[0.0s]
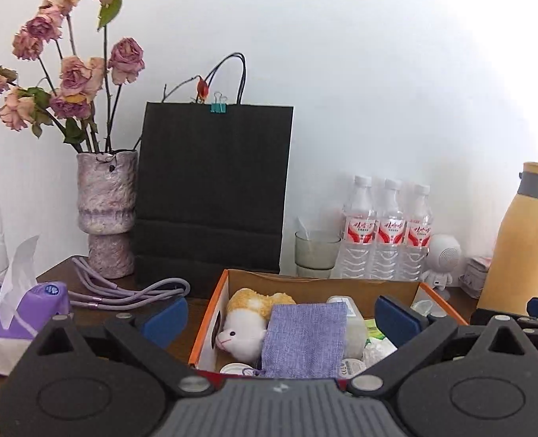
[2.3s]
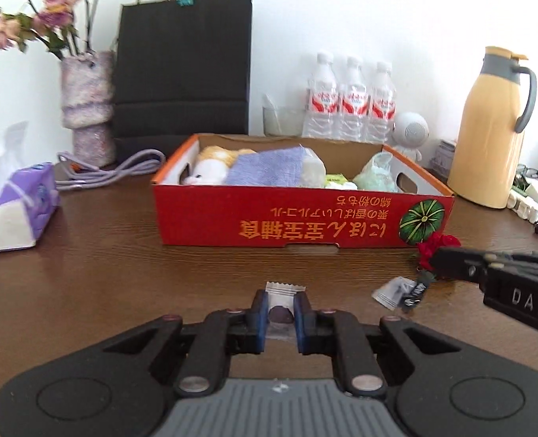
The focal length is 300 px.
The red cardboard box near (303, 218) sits 29.3 centimeters from the camera.
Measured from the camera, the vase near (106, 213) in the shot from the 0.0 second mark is 47.1 centimeters away.
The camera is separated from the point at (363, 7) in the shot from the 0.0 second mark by 47.9 centimeters.
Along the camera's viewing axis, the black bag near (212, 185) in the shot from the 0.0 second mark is 46.3 centimeters out.
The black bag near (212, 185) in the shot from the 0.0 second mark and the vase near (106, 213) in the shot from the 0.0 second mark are 20.5 centimeters apart.
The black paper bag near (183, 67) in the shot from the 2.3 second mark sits 45.1 centimeters from the camera.
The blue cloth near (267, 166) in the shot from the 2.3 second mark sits 38.2 centimeters from the camera.
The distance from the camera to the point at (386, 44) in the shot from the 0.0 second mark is 49.6 centimeters.
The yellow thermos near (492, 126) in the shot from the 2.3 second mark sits 40.1 centimeters from the camera.
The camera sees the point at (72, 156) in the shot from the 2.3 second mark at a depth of 46.3 centimeters.
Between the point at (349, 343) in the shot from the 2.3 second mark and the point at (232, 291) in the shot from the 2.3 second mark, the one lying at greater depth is the point at (232, 291) in the shot from the 2.3 second mark.
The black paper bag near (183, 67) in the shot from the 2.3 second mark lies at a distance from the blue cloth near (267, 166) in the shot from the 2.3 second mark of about 25.3 centimeters.
